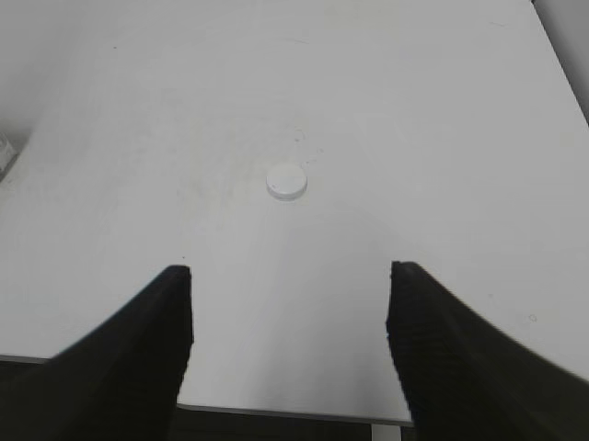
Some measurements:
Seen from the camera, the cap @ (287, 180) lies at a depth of 437 millimeters.
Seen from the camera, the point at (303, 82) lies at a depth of 533 millimeters.
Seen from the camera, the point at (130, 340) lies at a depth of 82 millimeters.
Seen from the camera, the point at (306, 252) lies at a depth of 393 millimeters.
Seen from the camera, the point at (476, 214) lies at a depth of 423 millimeters.
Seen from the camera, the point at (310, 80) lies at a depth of 534 millimeters.
